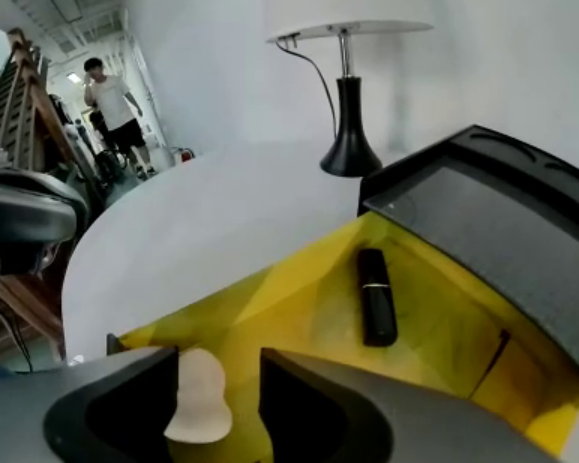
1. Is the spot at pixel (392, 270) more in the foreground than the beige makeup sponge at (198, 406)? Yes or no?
no
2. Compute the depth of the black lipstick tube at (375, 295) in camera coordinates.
158 mm
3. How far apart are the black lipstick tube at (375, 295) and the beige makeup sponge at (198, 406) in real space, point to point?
141 mm
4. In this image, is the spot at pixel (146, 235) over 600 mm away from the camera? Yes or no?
no
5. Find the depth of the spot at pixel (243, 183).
372 mm
